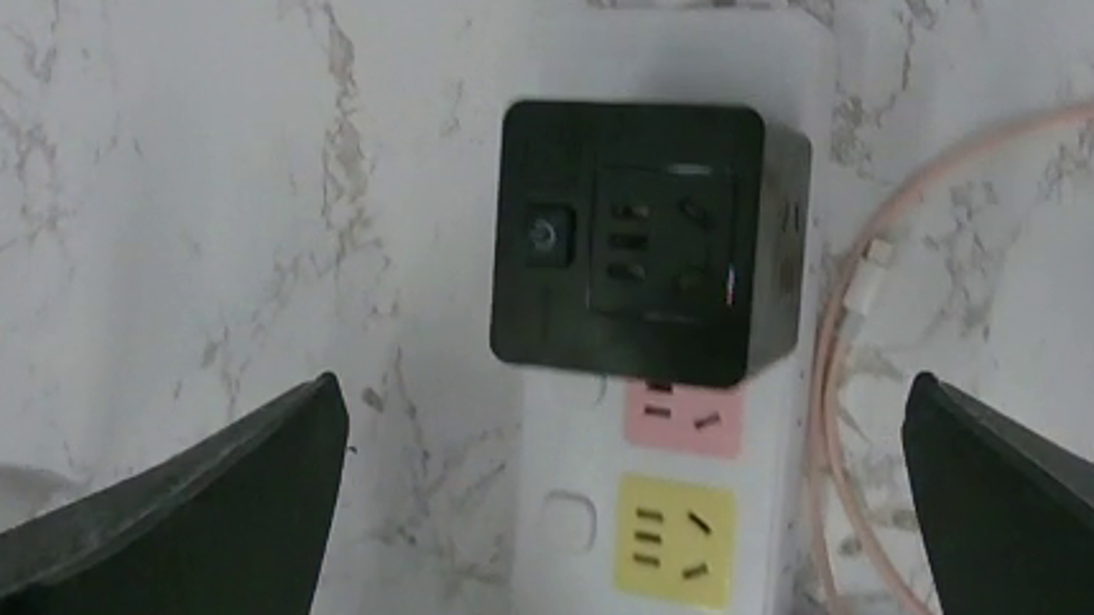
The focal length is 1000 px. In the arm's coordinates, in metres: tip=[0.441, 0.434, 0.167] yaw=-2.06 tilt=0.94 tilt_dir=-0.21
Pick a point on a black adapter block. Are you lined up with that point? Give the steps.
Black adapter block: pixel (651, 223)
Spot straight below the gripper: (725, 371)
Offset right in the image ≈ -0.015 m
Offset up in the image ≈ 0.030 m
Image right, in the arm's axes = (cos(yaw), sin(yaw)) = (cos(-2.06), sin(-2.06)) = (-0.470, -0.883)
Image up, in the arm's axes = (-sin(yaw), cos(yaw)) = (0.883, -0.470)
Move = offset right * image right + offset up * image up = -0.015 * (-0.470, -0.883) + 0.030 * (0.883, -0.470) = (0.034, -0.001) m
Goal = tip + move = (0.441, 0.434) + (0.034, -0.001) = (0.475, 0.433) m
Distance to move = sqrt(0.034^2 + (-0.001)^2) = 0.034 m
Lined up (within 0.02 m)? 0.034 >= 0.02, so no
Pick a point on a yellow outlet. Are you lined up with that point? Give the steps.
Yellow outlet: pixel (674, 529)
Spot straight below the gripper: (725, 371)
Offset right in the image ≈ -0.031 m
Offset up in the image ≈ -0.048 m
Image right, in the arm's axes = (cos(yaw), sin(yaw)) = (cos(-2.06), sin(-2.06)) = (-0.470, -0.883)
Image up, in the arm's axes = (-sin(yaw), cos(yaw)) = (0.883, -0.470)
Move = offset right * image right + offset up * image up = -0.031 * (-0.470, -0.883) + (-0.048) * (0.883, -0.470) = (-0.028, 0.050) m
Goal = tip + move = (0.441, 0.434) + (-0.028, 0.050) = (0.413, 0.484) m
Distance to move = sqrt((-0.028)^2 + 0.050^2) = 0.057 m
Lined up (within 0.02 m)? 0.057 >= 0.02, so no
